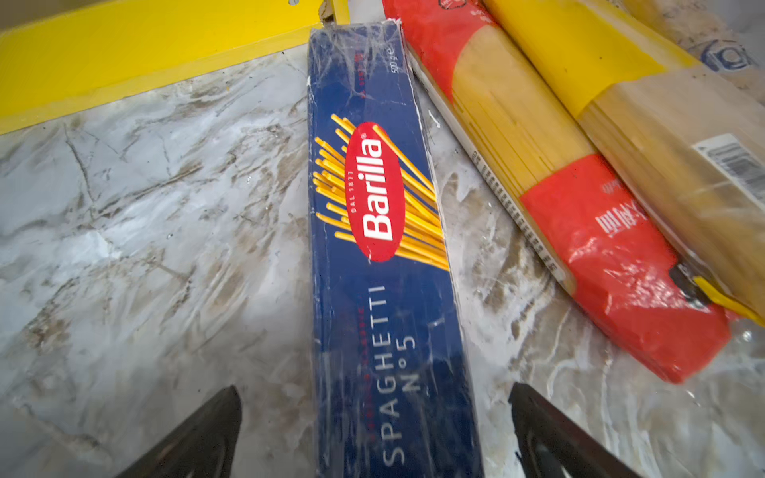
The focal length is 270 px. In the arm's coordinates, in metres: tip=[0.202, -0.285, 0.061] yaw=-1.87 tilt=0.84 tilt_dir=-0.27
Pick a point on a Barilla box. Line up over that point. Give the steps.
Barilla box: pixel (394, 397)
Going straight down, the gripper lands at: (376, 397)
Offset right in the picture ≈ 0.008 m
Offset up in the picture ≈ 0.000 m
Picture right, in the arm's axes = (cos(yaw), sin(yaw)) = (cos(-1.87), sin(-1.87)) = (-0.295, -0.956)
Picture up, in the arm's axes = (-sin(yaw), cos(yaw)) = (0.956, -0.295)
Move = offset right · picture right + offset up · picture up = 0.008 · (-0.295, -0.956) + 0.000 · (0.956, -0.295) = (-0.002, -0.008) m
New position = tip + move = (0.202, -0.285) + (-0.002, -0.008) = (0.200, -0.293) m
Distance to move = √((-0.002)² + (-0.008)²) = 0.008 m
Already lined up (within 0.02 m)? 0.008 < 0.02, so yes
